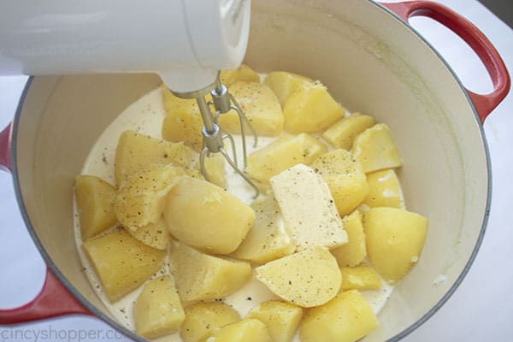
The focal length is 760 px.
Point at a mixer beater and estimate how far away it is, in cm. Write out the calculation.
Position in the image: (215, 131)
Endpoints: (206, 86), (254, 197)
Span in the image = √((254 - 206)² + (197 - 86)²) = 121 px
True span ≈ 7.5 cm
Depth = focal length × true span / span in the image = 760 × 7.5 / 121 = 47.1 cm
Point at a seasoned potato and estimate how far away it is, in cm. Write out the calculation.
Position in the image: (207, 216)
Endpoints: (167, 197), (246, 233)
Span in the image = √((246 - 167)² + (233 - 197)²) = 87 px
True span ≈ 5.4 cm
Depth = focal length × true span / span in the image = 760 × 5.4 / 87 = 47.2 cm
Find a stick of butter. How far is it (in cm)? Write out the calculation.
Position in the image: (308, 208)
Endpoints: (285, 169), (331, 247)
Span in the image = √((331 - 285)² + (247 - 169)²) = 91 px
True span ≈ 5.7 cm
Depth = focal length × true span / span in the image = 760 × 5.7 / 91 = 47.6 cm
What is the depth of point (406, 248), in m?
0.487
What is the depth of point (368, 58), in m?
0.530
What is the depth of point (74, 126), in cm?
51.2
